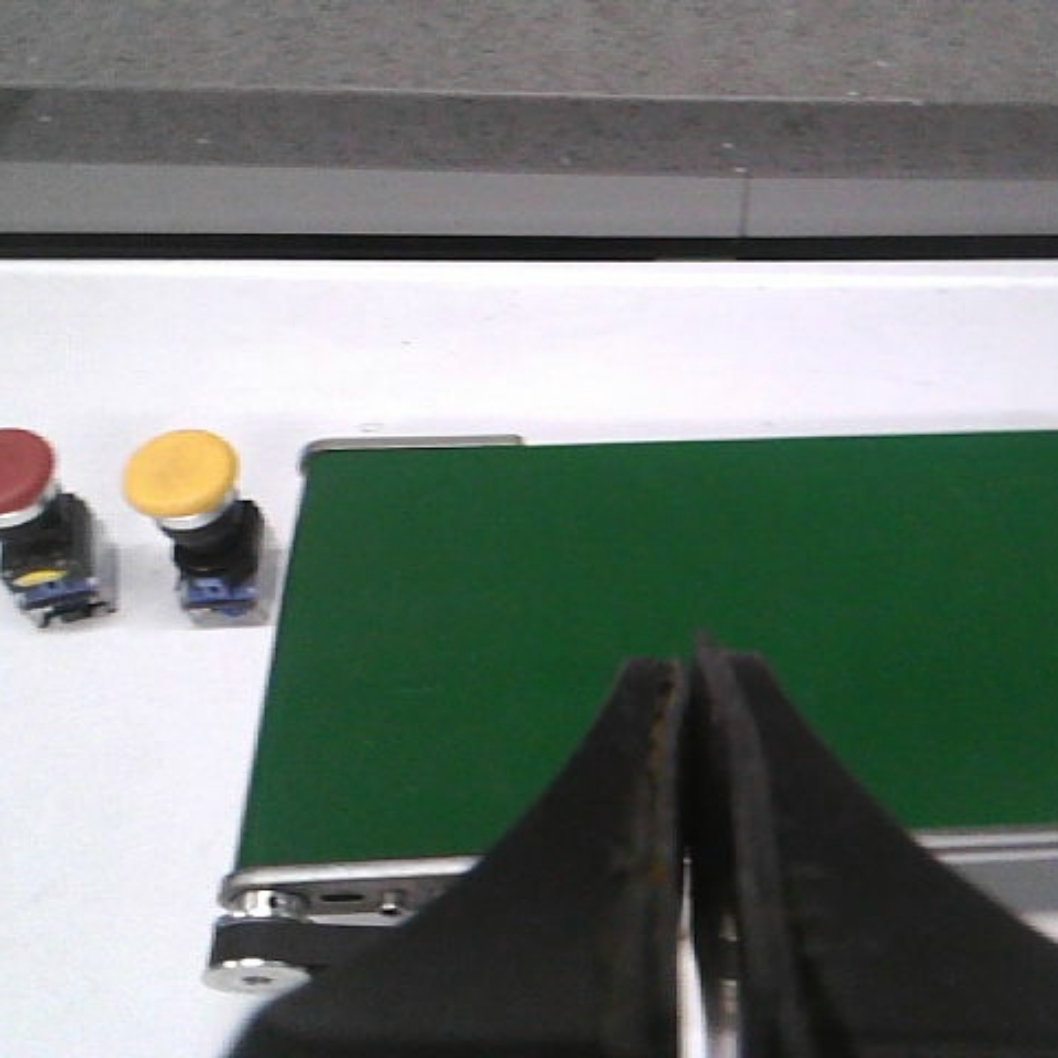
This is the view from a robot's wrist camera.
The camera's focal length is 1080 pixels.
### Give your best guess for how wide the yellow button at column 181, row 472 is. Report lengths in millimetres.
roughly 36 mm

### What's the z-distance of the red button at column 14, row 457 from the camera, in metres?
roughly 0.372 m

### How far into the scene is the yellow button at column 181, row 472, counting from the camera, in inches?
roughly 14.6 in

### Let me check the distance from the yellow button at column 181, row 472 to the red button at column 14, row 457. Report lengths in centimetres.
roughly 5.7 cm

